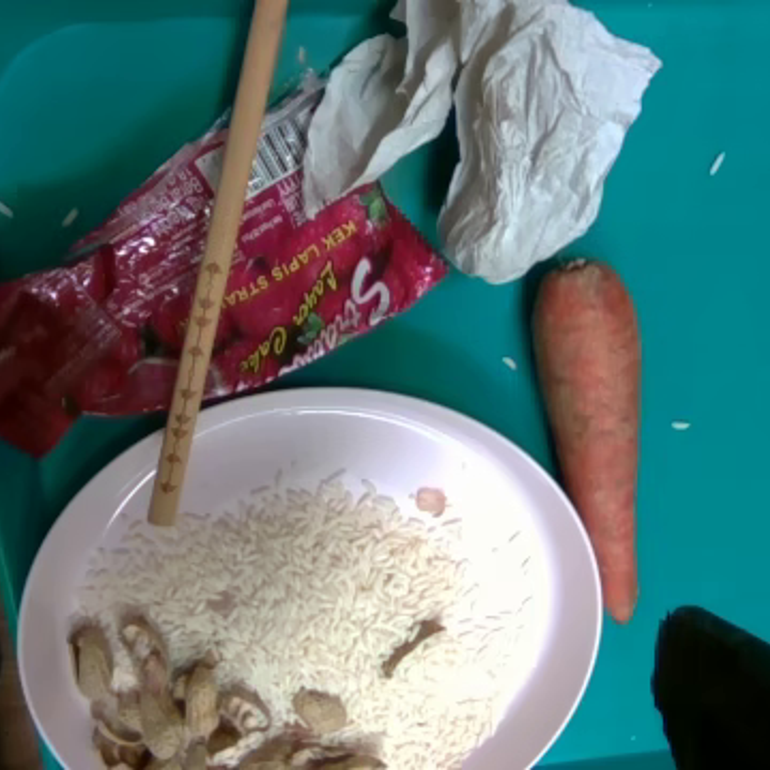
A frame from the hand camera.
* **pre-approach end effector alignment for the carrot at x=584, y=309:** 7.1 cm right, then 0.8 cm up
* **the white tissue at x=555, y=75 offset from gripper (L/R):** 4.6 cm right
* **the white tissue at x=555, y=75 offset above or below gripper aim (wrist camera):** 6.7 cm up
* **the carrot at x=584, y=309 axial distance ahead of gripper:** 10.9 cm
